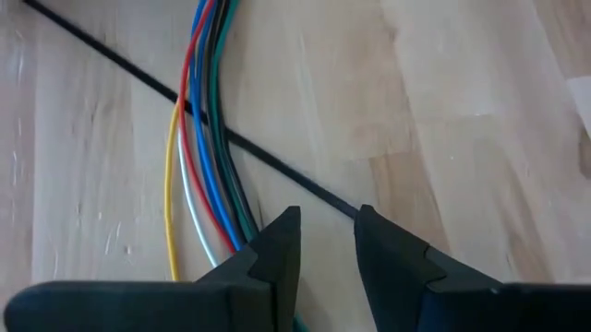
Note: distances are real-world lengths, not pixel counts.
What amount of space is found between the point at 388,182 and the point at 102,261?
13.0 cm

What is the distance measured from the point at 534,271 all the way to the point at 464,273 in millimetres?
106

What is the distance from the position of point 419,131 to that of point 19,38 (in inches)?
7.92

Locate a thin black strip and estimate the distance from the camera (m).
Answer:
[140,74], 0.144 m

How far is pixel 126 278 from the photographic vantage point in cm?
12.4

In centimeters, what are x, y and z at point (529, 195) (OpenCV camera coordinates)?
(11.1, 1.3, 14.1)

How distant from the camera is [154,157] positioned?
13.6 centimetres

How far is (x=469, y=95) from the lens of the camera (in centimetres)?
15.1

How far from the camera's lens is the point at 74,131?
0.449ft

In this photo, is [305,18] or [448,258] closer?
[448,258]

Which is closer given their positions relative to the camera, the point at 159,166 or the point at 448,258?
the point at 448,258

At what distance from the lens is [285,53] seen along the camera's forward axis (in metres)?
0.151

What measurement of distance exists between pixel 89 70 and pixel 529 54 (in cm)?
22.7

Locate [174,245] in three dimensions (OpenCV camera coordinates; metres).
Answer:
(-0.053, 0.033, 0.128)

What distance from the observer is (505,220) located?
0.138 meters

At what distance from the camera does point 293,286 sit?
0.262 ft

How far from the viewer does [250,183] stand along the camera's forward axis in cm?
13.6
